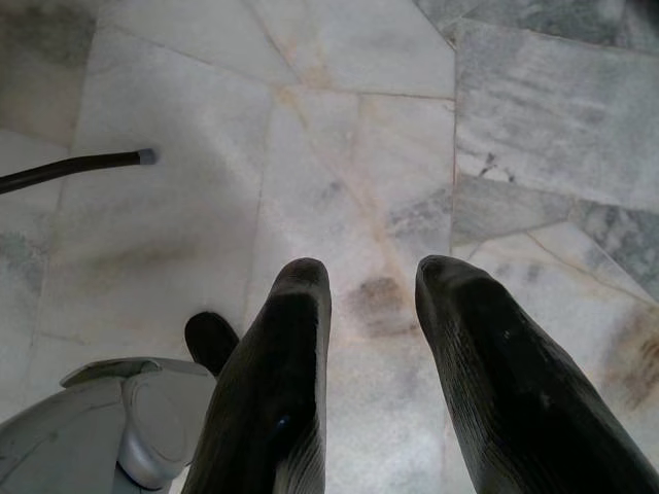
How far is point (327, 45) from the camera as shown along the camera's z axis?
2.442ft

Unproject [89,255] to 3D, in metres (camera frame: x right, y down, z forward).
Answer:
(-0.390, 0.022, 0.670)

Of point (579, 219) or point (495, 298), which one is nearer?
point (495, 298)

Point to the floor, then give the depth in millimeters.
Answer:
(310, 124), 715 millimeters

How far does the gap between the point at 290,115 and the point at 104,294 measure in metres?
0.426

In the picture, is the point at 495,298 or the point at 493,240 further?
the point at 493,240

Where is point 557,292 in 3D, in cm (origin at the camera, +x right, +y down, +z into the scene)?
(38.2, 8.5, 68.6)

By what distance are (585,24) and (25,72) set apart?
1033 millimetres

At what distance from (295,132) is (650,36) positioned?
27.13 inches

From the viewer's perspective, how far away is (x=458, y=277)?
0.079 meters

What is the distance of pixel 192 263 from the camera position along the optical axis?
2.198 feet

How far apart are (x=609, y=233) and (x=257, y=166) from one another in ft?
2.007

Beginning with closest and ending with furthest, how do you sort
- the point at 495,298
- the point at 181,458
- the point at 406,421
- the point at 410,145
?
the point at 495,298
the point at 181,458
the point at 406,421
the point at 410,145

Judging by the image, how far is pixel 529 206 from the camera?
27.82 inches

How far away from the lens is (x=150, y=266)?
0.668 metres

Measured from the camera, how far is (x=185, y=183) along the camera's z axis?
693mm

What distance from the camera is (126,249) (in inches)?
26.46

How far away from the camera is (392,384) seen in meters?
0.649
